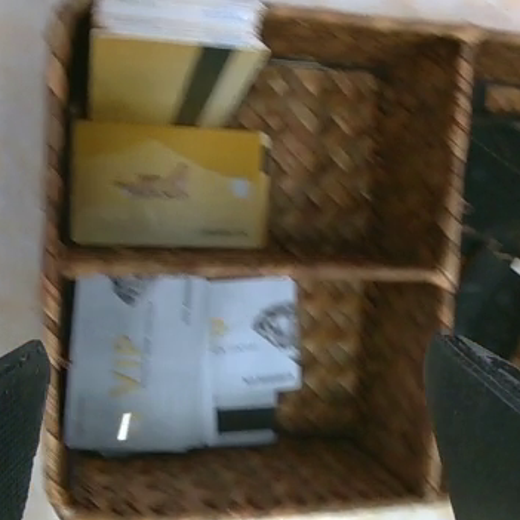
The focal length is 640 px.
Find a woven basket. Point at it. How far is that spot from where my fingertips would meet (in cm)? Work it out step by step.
Where the fingertips would meet: pixel (246, 353), depth ≈ 14.9 cm
Woven basket: pixel (359, 98), depth ≈ 31.2 cm
Ahead = object depth - fingertip depth = 31.2 - 14.9 = 16.3 cm
Right of the fingertips ≈ 5.5 cm
Down from the fingertips ≈ -10.3 cm
Total distance = sqrt(ahead^2 + right^2 + down^2) = sqrt(16.3^2 + 5.5^2 + (-10.3)^2) = 20.1 cm
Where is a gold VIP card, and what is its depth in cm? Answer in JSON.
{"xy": [168, 181], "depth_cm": 28.9}
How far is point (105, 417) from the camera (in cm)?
28.1
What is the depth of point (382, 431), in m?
0.295
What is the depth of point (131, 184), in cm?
28.5
